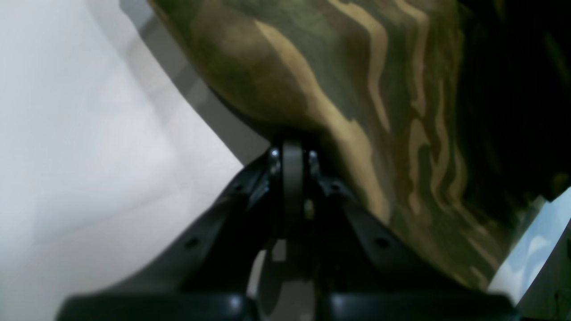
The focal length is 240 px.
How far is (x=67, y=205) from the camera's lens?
88mm

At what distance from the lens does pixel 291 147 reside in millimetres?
96

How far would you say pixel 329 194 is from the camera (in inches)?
3.30

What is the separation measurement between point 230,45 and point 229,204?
6.6 cm

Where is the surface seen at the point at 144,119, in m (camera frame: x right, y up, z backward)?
(-0.062, 0.019, -0.102)

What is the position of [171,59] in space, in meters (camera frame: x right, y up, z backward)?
(-0.054, 0.047, -0.109)

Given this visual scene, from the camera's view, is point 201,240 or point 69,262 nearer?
point 201,240

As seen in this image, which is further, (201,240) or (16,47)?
(16,47)

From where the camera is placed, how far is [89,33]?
100 millimetres

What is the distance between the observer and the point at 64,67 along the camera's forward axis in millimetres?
94

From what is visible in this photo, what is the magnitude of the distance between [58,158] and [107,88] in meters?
0.033

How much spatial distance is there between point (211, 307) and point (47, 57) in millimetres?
117

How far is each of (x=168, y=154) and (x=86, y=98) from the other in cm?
3.8

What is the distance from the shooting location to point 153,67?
10.6cm

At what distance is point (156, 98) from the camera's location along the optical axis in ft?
0.345

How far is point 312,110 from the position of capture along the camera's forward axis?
103mm

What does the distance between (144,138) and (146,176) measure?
0.016 m

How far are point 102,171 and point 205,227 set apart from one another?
5.9cm

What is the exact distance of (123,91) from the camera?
0.101 metres

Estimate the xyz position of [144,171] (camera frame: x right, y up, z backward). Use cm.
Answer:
(-6.0, -0.3, -9.9)
